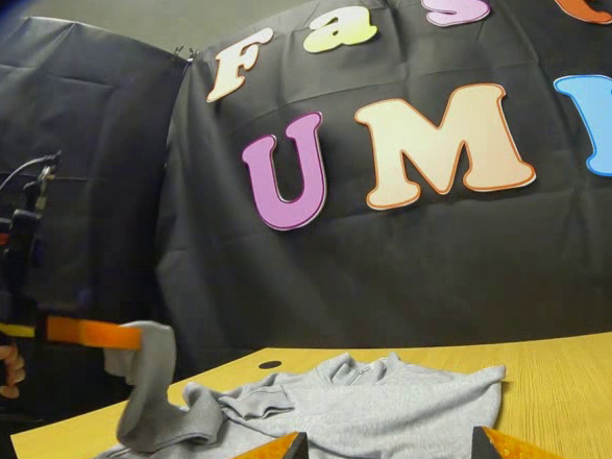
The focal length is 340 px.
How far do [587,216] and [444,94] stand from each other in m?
0.446

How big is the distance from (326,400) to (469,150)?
613mm

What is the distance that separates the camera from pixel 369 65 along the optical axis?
80.0 centimetres

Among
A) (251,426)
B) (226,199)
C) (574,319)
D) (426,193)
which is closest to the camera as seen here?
(251,426)

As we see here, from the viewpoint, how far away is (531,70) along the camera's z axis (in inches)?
22.14

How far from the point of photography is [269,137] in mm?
959

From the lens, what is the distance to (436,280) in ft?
2.178

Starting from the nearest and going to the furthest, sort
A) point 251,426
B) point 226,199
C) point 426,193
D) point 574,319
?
point 251,426
point 574,319
point 426,193
point 226,199

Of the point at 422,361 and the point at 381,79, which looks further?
the point at 381,79

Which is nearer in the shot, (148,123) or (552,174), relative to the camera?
(552,174)

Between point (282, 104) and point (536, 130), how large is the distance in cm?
69.7

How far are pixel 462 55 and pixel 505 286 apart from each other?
644mm

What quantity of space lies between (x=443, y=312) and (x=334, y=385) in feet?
1.011

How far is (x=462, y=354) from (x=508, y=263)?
0.760 ft

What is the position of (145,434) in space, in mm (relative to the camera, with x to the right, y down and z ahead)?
(-244, 287, 332)

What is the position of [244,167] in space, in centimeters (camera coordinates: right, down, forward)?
(-20.3, -22.8, 104.9)

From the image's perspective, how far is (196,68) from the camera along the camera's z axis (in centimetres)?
123.6

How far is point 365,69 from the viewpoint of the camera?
0.806m

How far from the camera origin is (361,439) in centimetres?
29.8

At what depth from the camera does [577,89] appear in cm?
49.7

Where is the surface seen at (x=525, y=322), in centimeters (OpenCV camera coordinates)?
(44.2, 20.5, 54.3)

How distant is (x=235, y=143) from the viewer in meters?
1.053

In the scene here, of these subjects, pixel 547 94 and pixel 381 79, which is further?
pixel 381 79
